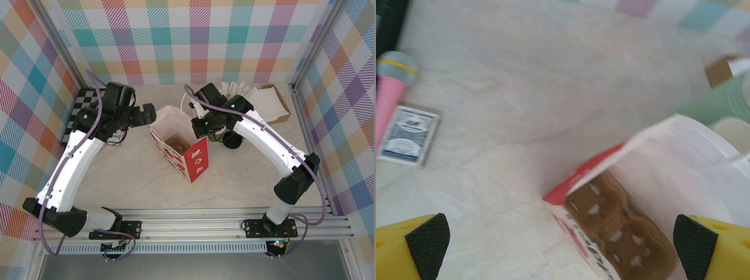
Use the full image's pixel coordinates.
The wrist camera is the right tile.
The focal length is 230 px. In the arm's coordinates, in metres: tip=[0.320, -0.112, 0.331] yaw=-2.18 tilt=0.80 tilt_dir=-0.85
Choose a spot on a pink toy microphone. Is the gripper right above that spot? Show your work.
Pink toy microphone: pixel (391, 87)
Spot straight below the gripper: (515, 218)
Gap right in the image ≈ -0.205 m
Gap up in the image ≈ 0.198 m
Image right, in the arm's axes = (cos(yaw), sin(yaw)) = (cos(-2.18), sin(-2.18)) = (-0.572, -0.820)
Image up, in the arm's axes = (-sin(yaw), cos(yaw)) = (0.820, -0.572)
Move = gap right · image right + gap up · image up = -0.205 · (-0.572, -0.820) + 0.198 · (0.820, -0.572) = (0.280, 0.055) m
Target = tip + move = (0.320, -0.112) + (0.280, 0.055) = (0.600, -0.057) m
Length of the move = √(0.280² + 0.055²) = 0.285 m
Lined up (within 0.02 m)? 0.285 ≥ 0.02, so no
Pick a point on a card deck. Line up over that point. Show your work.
Card deck: pixel (408, 133)
Spot straight below the gripper: (515, 218)
Gap right in the image ≈ -0.177 m
Gap up in the image ≈ 0.129 m
Image right, in the arm's axes = (cos(yaw), sin(yaw)) = (cos(-2.18), sin(-2.18)) = (-0.572, -0.820)
Image up, in the arm's axes = (-sin(yaw), cos(yaw)) = (0.820, -0.572)
Move = gap right · image right + gap up · image up = -0.177 · (-0.572, -0.820) + 0.129 · (0.820, -0.572) = (0.207, 0.071) m
Target = tip + move = (0.320, -0.112) + (0.207, 0.071) = (0.527, -0.041) m
Length of the move = √(0.207² + 0.071²) = 0.219 m
Lined up already (within 0.02 m)? 0.219 ≥ 0.02, so no
